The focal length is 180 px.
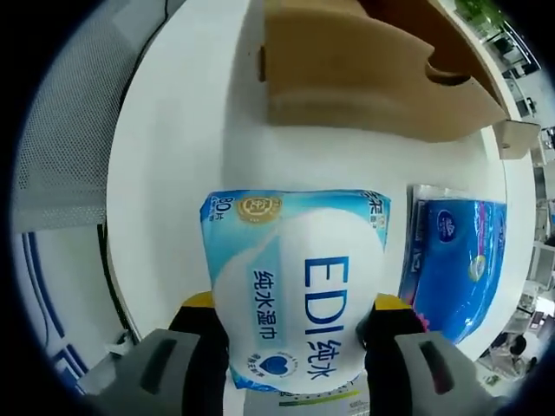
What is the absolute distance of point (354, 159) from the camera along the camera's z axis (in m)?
0.123

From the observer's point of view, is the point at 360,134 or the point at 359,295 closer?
the point at 359,295

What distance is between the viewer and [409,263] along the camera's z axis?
12.6 cm

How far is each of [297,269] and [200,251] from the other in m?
0.085

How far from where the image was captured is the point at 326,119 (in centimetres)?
10.7

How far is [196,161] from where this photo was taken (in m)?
0.116

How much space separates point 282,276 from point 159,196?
0.117 metres

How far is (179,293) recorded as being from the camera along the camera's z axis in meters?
0.117

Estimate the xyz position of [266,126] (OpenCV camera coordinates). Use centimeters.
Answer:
(-1.8, -6.1, 11.8)

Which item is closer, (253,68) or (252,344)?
(252,344)

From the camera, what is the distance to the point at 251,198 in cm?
7.6

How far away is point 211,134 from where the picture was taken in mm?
116

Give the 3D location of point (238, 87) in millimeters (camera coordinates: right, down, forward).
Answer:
(-43, -99, 115)

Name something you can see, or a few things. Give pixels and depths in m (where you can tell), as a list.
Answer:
- soft wipes pack [295,286]: 0.066 m
- blue pack [455,260]

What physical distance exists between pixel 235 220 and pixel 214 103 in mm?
106

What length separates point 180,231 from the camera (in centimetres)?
11.6

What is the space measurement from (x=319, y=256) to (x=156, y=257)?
0.132m
